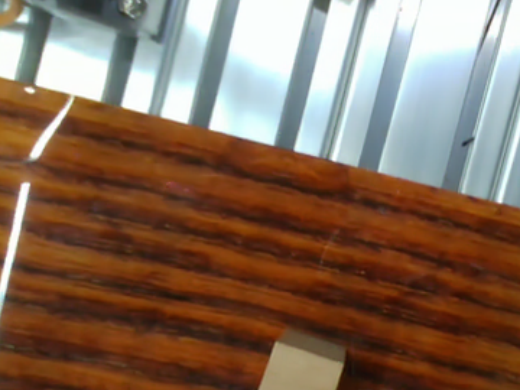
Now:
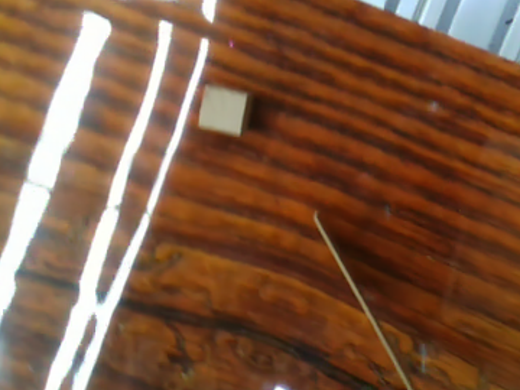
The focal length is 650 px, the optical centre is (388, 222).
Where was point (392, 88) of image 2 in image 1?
[303, 265]
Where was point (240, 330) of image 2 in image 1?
out of view
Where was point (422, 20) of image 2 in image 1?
[335, 157]
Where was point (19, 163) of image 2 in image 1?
out of view
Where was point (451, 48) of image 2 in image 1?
[386, 193]
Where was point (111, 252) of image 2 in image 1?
out of view
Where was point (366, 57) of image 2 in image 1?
[255, 223]
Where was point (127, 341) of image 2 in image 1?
out of view
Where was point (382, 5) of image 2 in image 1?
[270, 142]
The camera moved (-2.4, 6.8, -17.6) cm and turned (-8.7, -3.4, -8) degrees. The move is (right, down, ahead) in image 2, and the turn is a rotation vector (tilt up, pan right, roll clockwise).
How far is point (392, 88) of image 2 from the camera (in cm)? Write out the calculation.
Same point in image 1: (303, 265)
Lens distortion: small
With the camera's turn undone = (303, 265) rotated by (8.7, 3.4, 8) degrees = (343, 157)
Parallax in y = 157 - 88 = 69 px
Pixels from centre = 157 - 222 = -65 px
Depth = (focal length * move down - pixels from centre * move ahead) / parallax = (650 * 6.8 - (-65) * (-17.6)) / 69 = (4420 - 1144) / 69 = 3276 / 69 = 47.5 cm
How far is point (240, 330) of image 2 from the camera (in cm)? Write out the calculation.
Same point in image 1: out of view, so can't triangulate
Depth: about 52.4 cm
